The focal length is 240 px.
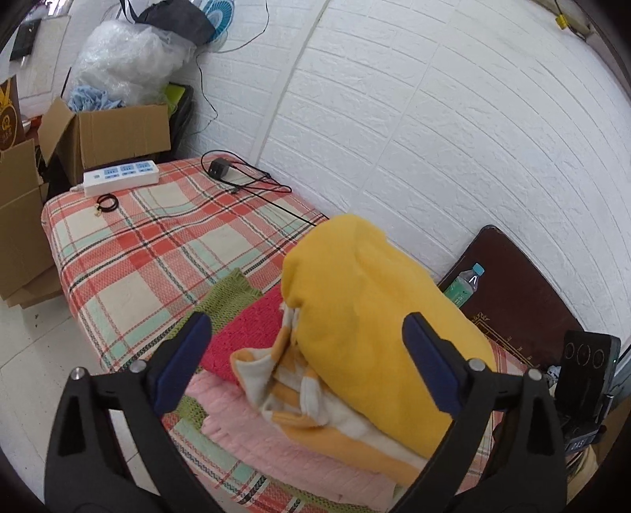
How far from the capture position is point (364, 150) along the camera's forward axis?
0.578 m

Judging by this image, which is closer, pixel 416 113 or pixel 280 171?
pixel 416 113

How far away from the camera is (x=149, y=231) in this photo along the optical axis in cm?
37.5

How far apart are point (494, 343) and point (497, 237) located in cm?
31.4

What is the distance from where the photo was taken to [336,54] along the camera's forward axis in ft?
1.630

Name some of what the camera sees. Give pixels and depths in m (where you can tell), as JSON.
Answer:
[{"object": "yellow garment", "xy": [367, 308]}, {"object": "plaid bed", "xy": [158, 244], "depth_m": 0.363}]

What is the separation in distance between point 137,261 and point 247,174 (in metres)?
0.430

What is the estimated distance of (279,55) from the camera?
56.0 centimetres

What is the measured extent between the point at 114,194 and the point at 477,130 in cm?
83.3

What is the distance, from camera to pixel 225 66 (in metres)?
0.645

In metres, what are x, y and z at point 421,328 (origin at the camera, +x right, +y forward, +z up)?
(0.049, 0.092, -0.034)

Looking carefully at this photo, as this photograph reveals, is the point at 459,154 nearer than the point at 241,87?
Yes

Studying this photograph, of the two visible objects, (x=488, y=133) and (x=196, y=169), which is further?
(x=196, y=169)

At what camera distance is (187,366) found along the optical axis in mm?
77

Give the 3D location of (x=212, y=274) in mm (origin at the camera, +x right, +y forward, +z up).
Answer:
(-150, 368, -40)

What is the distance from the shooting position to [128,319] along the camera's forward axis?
0.813ft

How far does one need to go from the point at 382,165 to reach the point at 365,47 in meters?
0.337

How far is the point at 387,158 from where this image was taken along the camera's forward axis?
1.839 ft
